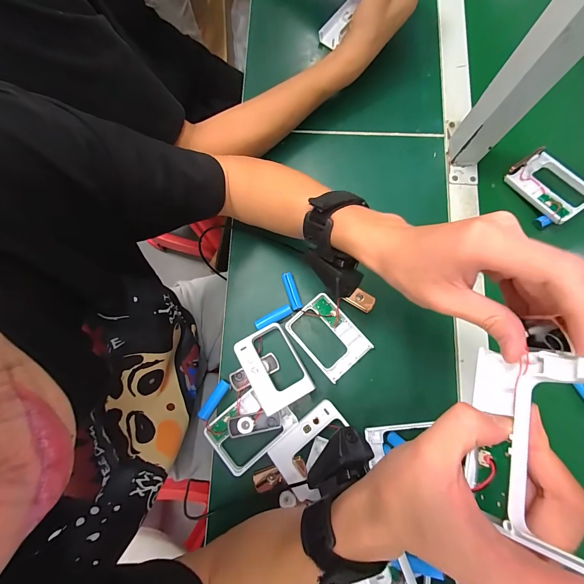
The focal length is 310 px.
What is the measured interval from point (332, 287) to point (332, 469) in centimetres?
15.8

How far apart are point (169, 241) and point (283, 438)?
87.8 centimetres

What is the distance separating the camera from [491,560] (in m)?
0.129

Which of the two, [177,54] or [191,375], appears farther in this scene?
[177,54]

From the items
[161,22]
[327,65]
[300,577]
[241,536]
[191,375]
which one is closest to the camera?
[300,577]

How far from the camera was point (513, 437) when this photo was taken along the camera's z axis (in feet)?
0.513

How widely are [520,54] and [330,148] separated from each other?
0.727ft

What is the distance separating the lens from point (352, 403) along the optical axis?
1.216 ft

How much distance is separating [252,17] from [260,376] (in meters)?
0.559

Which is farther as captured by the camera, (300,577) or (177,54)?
(177,54)

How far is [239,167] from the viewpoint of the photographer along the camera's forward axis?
0.337 meters

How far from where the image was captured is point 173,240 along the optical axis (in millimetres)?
1048

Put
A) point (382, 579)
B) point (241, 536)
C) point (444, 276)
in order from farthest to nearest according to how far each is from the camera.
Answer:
point (382, 579), point (241, 536), point (444, 276)

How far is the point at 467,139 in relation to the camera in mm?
384

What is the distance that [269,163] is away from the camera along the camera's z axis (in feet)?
1.100

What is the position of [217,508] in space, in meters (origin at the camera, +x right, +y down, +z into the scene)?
(-0.088, 0.253, 0.357)

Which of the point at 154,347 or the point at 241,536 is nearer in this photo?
the point at 241,536

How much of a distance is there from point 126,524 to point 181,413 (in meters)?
0.149

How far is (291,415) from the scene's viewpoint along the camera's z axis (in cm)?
36.8

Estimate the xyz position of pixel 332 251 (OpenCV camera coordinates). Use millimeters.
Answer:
(37, -38, 282)

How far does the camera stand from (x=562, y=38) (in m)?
0.254

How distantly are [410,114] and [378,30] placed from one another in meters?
0.116

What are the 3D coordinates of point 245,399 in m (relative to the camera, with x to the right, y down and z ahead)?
(-0.057, 0.131, 0.369)
